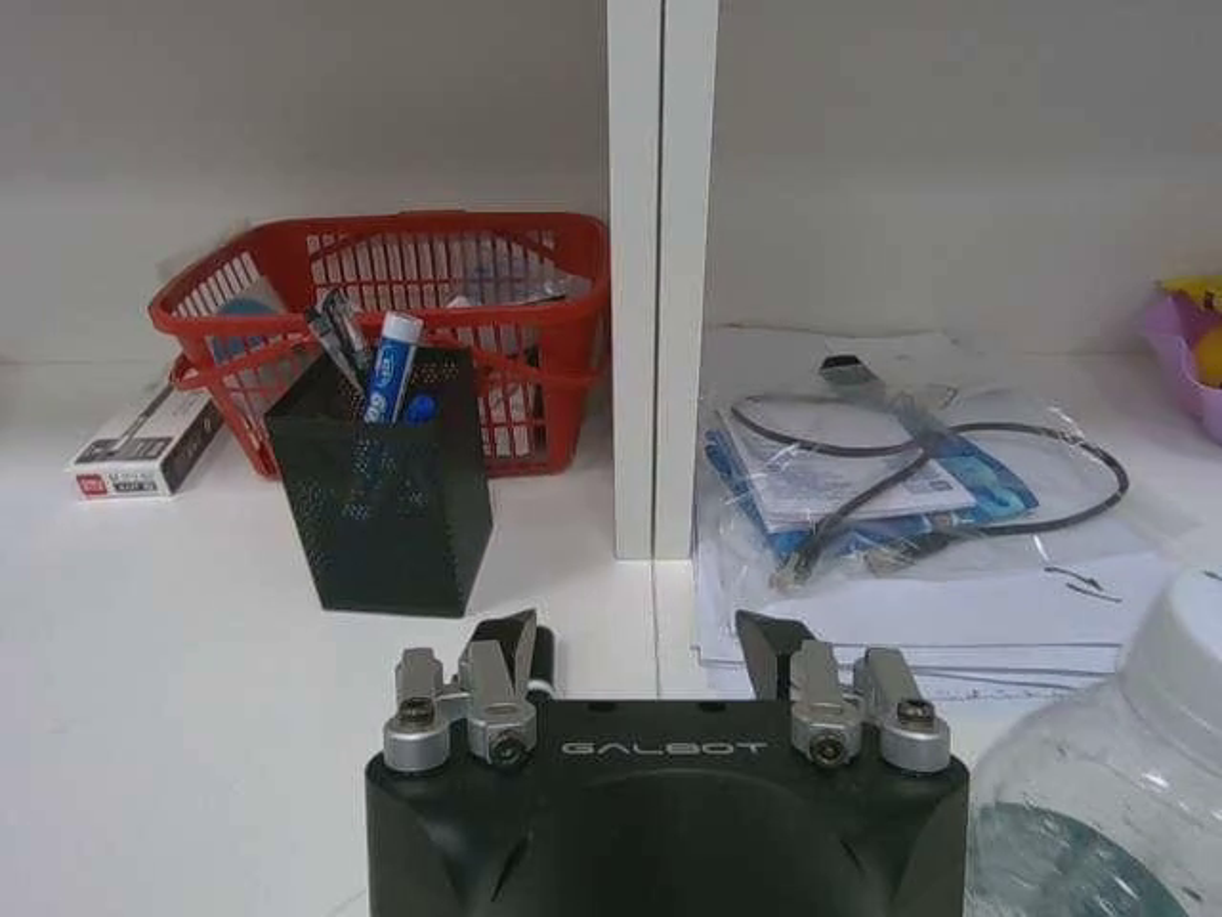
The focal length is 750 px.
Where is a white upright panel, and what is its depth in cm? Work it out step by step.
Position in the image: (669, 268)
Edge pixels: (611, 280), (705, 280)
Size in pixels = 705 − 611 = 94 px
True size ≈ 3.8 cm
Distance = focal length × true size / size in pixels = 750 × 3.8 / 94 = 30.3 cm
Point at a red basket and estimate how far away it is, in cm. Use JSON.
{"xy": [497, 316], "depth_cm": 37.3}
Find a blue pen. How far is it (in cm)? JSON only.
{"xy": [392, 363], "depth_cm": 33.5}
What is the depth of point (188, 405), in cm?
49.0
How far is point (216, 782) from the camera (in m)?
0.288
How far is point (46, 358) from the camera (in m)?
0.591
